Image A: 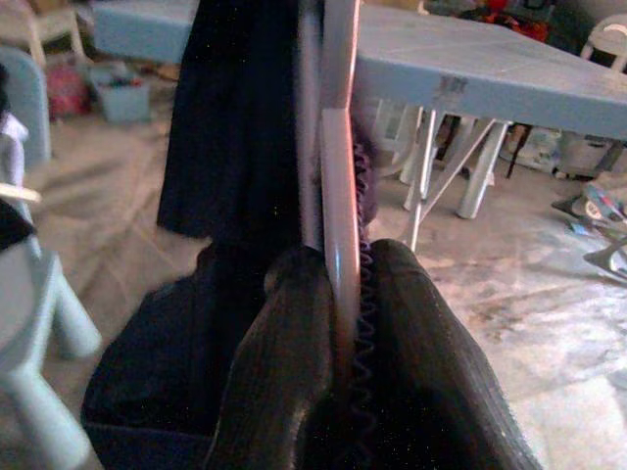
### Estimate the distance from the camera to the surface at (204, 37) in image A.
The picture puts the surface at (204, 37) in image A at a depth of 184 mm.

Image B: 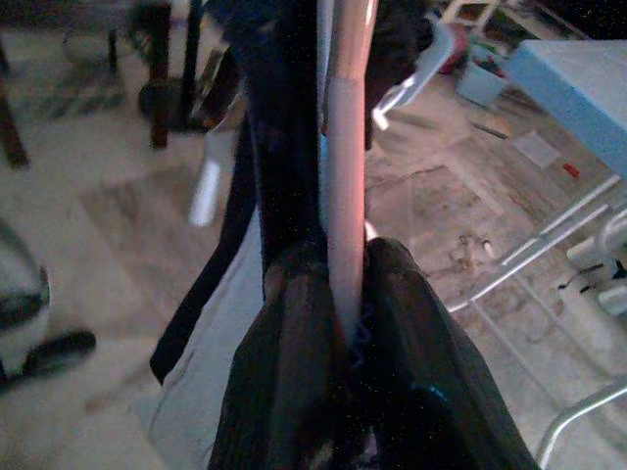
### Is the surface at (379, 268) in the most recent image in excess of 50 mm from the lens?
Yes.

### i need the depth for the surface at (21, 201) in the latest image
The surface at (21, 201) in the latest image appears at a camera distance of 941 mm.

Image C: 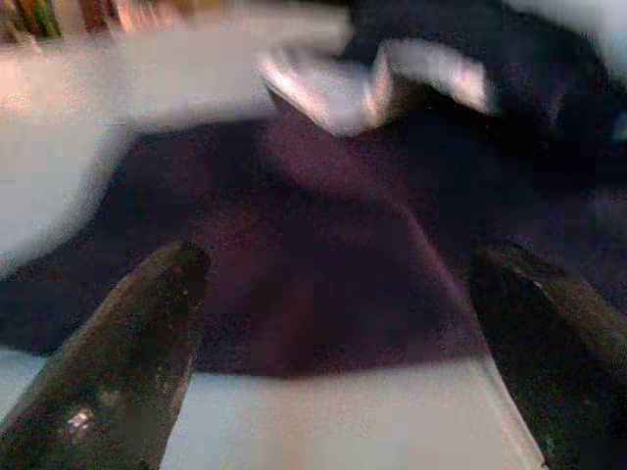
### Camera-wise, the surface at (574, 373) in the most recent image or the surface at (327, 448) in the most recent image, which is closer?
Weighing the surface at (574, 373) in the most recent image against the surface at (327, 448) in the most recent image for camera distance, the nearer is the surface at (574, 373) in the most recent image.

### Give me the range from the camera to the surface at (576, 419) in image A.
The surface at (576, 419) in image A has a depth from the camera of 926 mm.

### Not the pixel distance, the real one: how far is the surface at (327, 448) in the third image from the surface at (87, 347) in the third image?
In the real scene, the surface at (327, 448) in the third image and the surface at (87, 347) in the third image are separated by 80 mm, point to point.

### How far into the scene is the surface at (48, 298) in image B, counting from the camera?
The surface at (48, 298) in image B has a depth from the camera of 581 mm.

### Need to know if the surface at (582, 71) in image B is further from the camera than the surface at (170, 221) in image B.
No.

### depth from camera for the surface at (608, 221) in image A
From the lens, the surface at (608, 221) in image A is about 1405 mm away.

